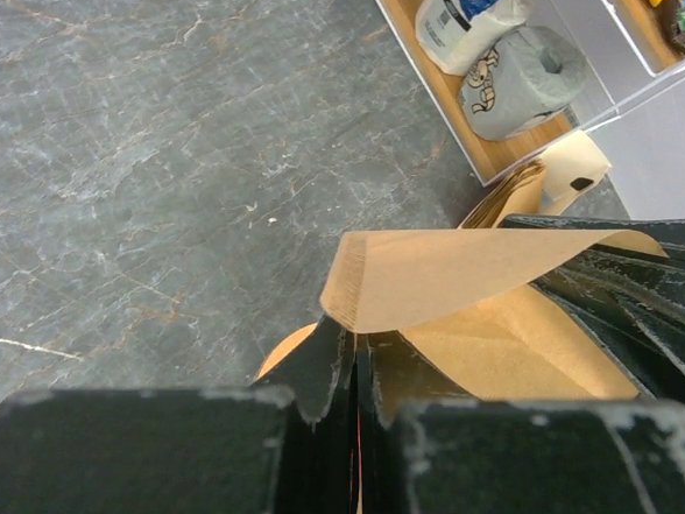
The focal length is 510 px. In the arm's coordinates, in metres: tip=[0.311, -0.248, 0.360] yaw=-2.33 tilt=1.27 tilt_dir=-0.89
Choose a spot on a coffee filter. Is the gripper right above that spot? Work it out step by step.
Coffee filter: pixel (445, 275)
Where the gripper would land: (217, 385)
Gap right in the image ~ 0.012 m
Gap up in the image ~ 0.000 m
Image right, in the arm's axes = (cos(yaw), sin(yaw)) = (cos(-2.33), sin(-2.33)) = (-0.688, -0.725)
Image up, in the arm's axes = (-sin(yaw), cos(yaw)) = (0.725, -0.688)
Move = gap right * image right + gap up * image up = 0.012 * (-0.688, -0.725) + 0.000 * (0.725, -0.688) = (-0.008, -0.009) m
New position = tip + move = (0.311, -0.248) + (-0.008, -0.009) = (0.303, -0.257) m
Length of the move = sqrt((-0.008)**2 + (-0.009)**2) = 0.012 m
Lined up (within 0.02 m)? 0.012 < 0.02, so yes
